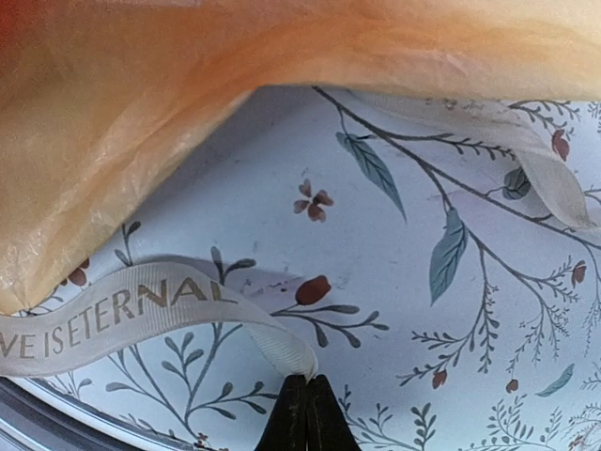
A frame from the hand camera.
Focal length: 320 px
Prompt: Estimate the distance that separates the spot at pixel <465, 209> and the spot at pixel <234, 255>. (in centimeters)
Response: I'd say 7.2 cm.

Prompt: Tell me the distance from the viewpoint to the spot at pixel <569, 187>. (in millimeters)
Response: Roughly 91 mm.

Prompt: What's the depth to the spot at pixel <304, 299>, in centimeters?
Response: Close to 9.1 cm.

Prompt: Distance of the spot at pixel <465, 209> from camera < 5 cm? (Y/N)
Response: N.

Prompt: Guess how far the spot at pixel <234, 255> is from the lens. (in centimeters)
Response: Estimated at 8.8 cm.

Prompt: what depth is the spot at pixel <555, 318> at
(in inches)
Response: About 4.1 in from the camera.

